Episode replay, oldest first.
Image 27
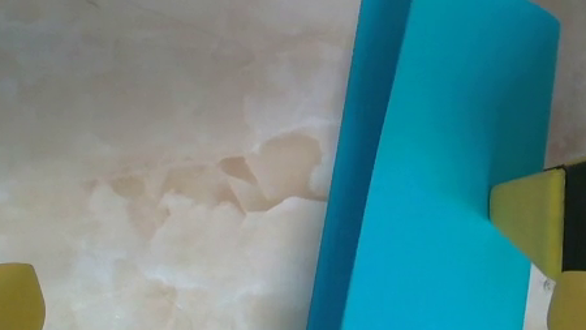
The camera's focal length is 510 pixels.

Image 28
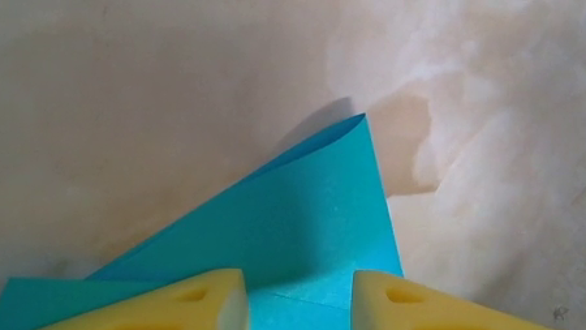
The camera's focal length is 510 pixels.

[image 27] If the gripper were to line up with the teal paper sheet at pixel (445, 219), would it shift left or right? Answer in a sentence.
For alignment with the teal paper sheet at pixel (445, 219), the direction of travel is right.
